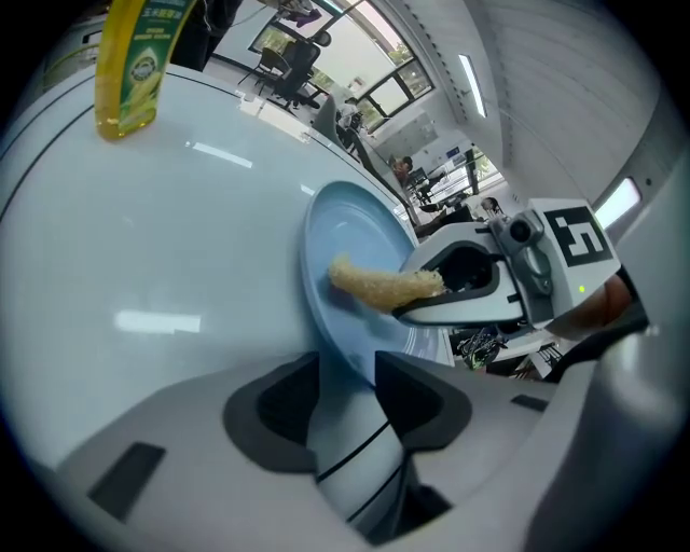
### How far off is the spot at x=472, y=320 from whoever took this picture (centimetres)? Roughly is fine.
10cm.

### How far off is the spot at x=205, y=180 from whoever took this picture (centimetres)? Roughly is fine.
9cm.

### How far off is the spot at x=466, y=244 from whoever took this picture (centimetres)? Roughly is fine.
13cm.

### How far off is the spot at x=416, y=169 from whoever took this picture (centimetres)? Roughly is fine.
411cm.

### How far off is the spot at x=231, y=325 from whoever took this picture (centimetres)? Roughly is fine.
8cm.

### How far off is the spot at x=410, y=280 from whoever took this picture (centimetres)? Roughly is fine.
11cm.

